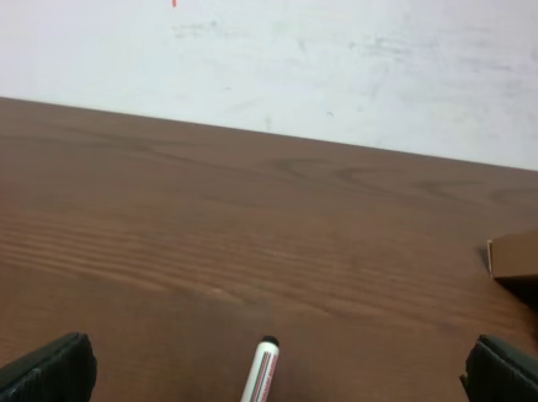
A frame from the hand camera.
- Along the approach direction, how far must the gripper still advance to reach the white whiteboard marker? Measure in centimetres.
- 12.9 cm
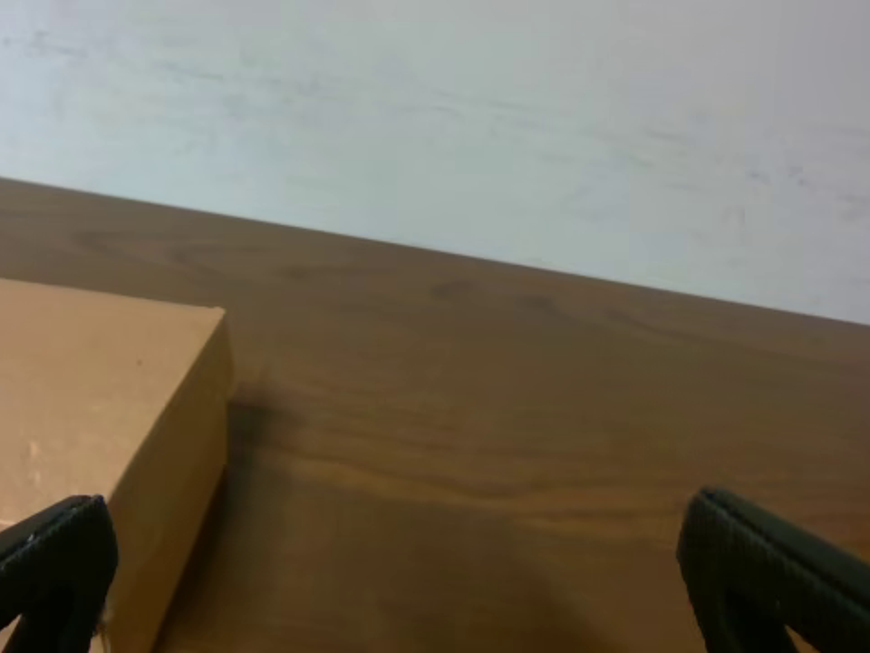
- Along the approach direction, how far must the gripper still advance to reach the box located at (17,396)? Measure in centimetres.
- 9.8 cm
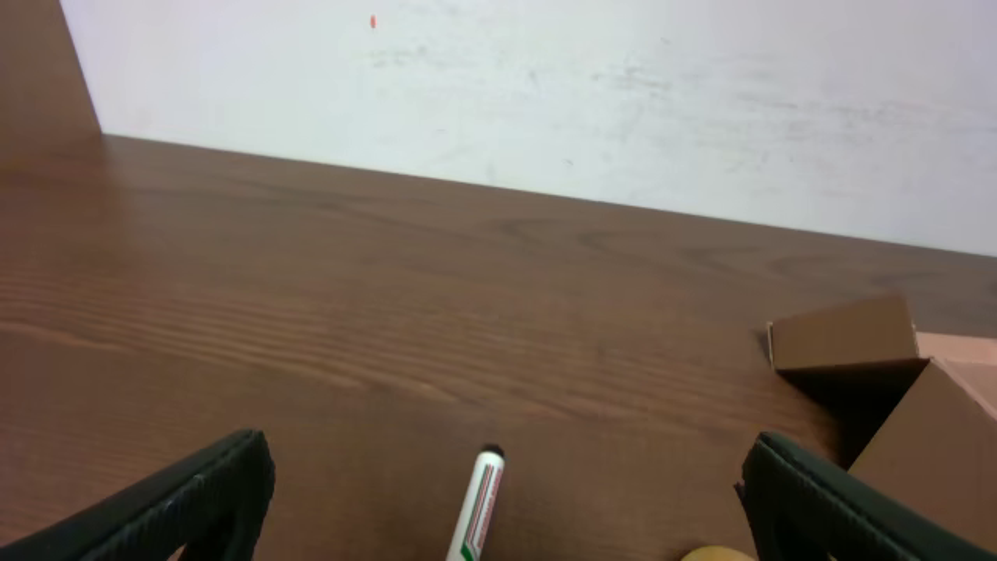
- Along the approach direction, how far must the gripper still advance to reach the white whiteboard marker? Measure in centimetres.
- 12.8 cm
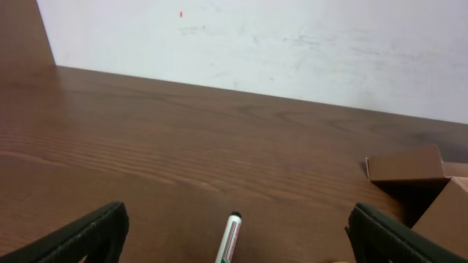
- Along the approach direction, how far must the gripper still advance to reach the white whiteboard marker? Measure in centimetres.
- 12.8 cm
